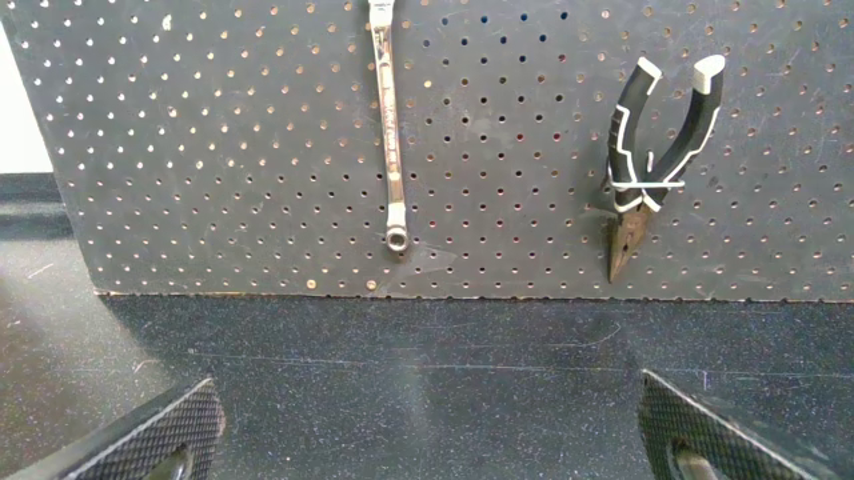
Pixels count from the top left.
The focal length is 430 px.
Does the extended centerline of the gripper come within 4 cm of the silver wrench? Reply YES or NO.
NO.
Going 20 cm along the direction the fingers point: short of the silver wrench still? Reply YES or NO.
YES.
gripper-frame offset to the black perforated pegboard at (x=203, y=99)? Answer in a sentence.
Getting the fingertips onto the black perforated pegboard requires moving 17.7 cm left, 2.5 cm up and 25.5 cm forward.
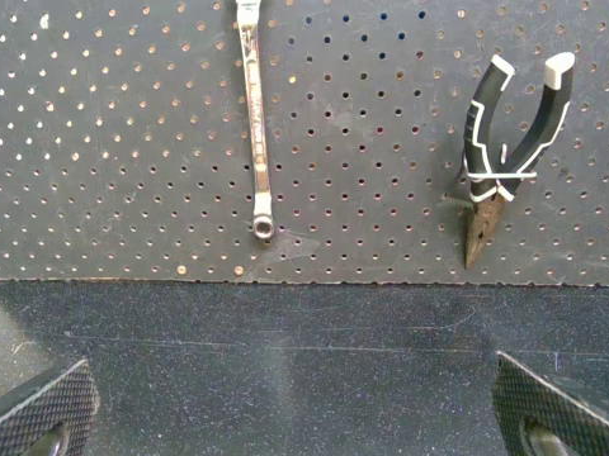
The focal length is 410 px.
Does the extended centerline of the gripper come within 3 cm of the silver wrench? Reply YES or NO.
NO.
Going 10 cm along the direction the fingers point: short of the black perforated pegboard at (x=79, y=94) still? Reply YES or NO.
YES.
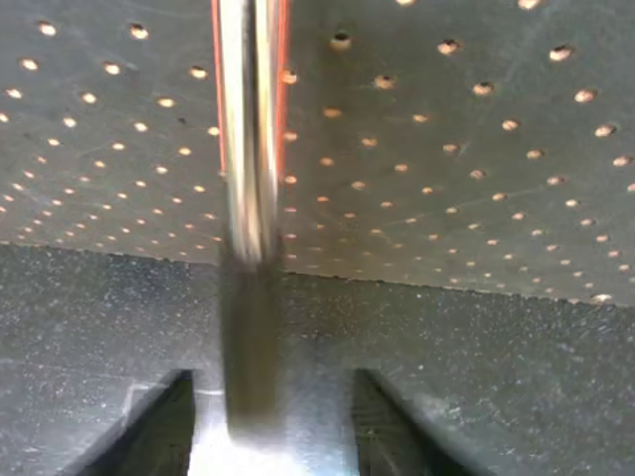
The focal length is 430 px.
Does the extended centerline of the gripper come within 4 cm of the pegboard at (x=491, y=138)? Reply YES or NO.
NO.
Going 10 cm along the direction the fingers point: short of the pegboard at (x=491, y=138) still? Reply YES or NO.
NO.
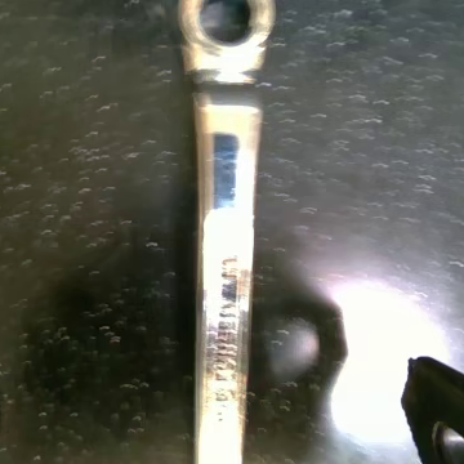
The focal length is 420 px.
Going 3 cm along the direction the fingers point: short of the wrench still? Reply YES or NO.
YES.
